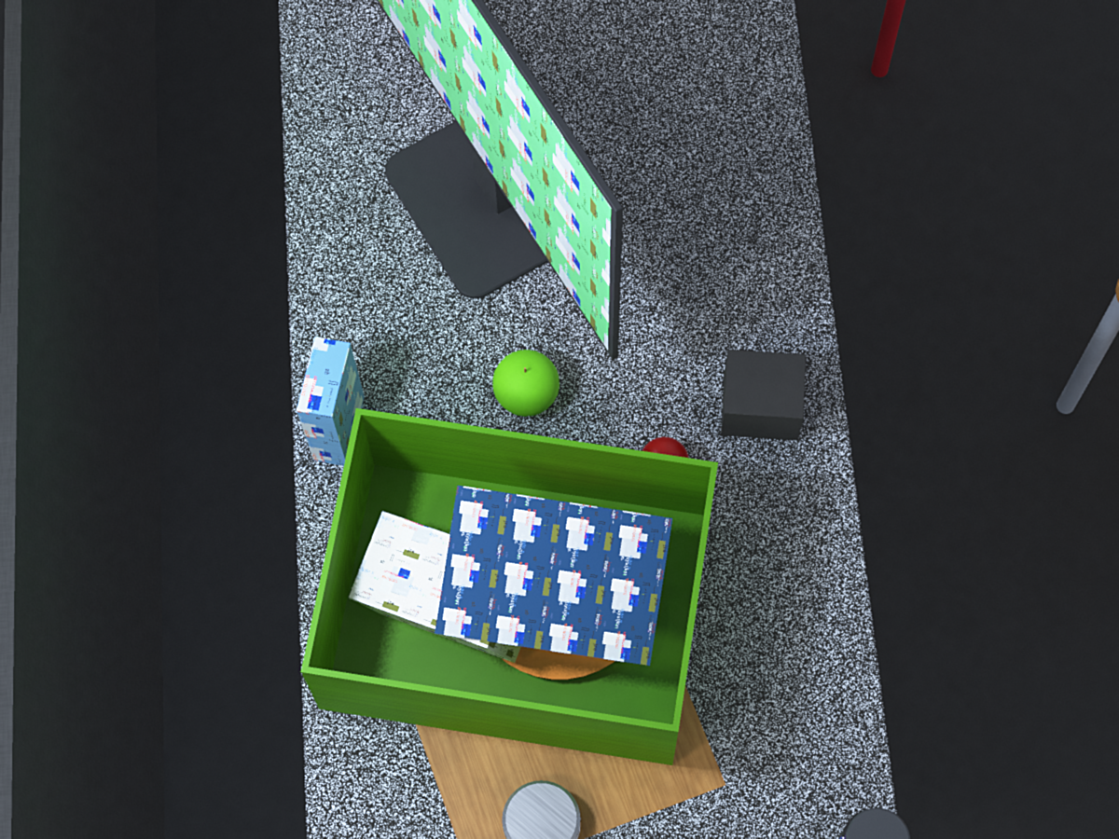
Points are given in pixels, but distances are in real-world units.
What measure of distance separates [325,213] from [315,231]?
2.7 centimetres

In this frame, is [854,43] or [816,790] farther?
[854,43]

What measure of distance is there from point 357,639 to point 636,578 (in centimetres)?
34.7

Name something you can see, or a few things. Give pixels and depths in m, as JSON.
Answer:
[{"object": "monitor", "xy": [503, 169], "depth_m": 2.518}, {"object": "book", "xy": [553, 575], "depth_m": 2.412}]

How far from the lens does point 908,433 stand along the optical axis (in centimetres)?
351.1

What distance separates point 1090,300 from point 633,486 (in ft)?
4.332

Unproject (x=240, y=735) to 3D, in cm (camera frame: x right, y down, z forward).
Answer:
(-47.6, 47.2, 335.5)

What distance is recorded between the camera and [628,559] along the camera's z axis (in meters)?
2.416

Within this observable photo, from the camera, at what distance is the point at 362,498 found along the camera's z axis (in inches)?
101.04

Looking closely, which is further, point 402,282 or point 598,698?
point 402,282

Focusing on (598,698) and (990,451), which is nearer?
(598,698)

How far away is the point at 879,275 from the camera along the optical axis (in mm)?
3605

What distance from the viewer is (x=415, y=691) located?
2.361 metres

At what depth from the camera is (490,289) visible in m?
2.691

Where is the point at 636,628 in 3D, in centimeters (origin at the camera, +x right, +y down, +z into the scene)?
(8.3, 22.5, 241.7)

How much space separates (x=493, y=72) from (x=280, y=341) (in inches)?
52.50

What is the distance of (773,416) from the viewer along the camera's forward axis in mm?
2560

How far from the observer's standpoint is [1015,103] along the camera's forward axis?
3.710 metres
